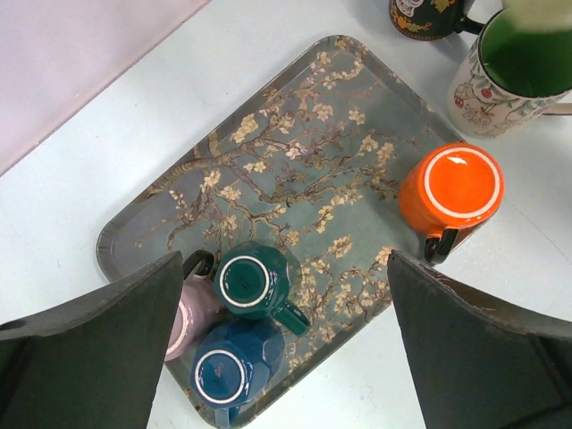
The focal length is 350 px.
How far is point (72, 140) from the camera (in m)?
0.507
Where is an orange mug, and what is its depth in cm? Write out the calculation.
Location: (453, 189)
Edge pixels: (413, 228), (490, 156)
Apparent size = √((490 − 413)² + (228 − 156)²) = 105 px
True size ≈ 11.0 cm
Depth = focal length × true size / apparent size = 350 × 11.0 / 105 = 36.7 cm
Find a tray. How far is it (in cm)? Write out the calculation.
Location: (300, 172)
Edge pixels: (215, 130), (377, 314)
Apparent size = √((377 − 215)² + (314 − 130)²) = 245 px
True size ≈ 30.7 cm
Depth = focal length × true size / apparent size = 350 × 30.7 / 245 = 43.9 cm
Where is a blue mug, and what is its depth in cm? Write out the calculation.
Location: (237, 361)
Edge pixels: (204, 338), (262, 388)
Apparent size = √((262 − 204)² + (388 − 338)²) = 77 px
True size ≈ 7.2 cm
Depth = focal length × true size / apparent size = 350 × 7.2 / 77 = 32.7 cm
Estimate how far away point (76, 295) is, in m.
0.471
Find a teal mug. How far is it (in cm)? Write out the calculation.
Location: (253, 281)
Edge pixels: (256, 318), (279, 250)
Apparent size = √((279 − 256)² + (318 − 250)²) = 72 px
True size ≈ 6.8 cm
Depth = focal length × true size / apparent size = 350 × 6.8 / 72 = 33.1 cm
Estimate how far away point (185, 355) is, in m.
0.433
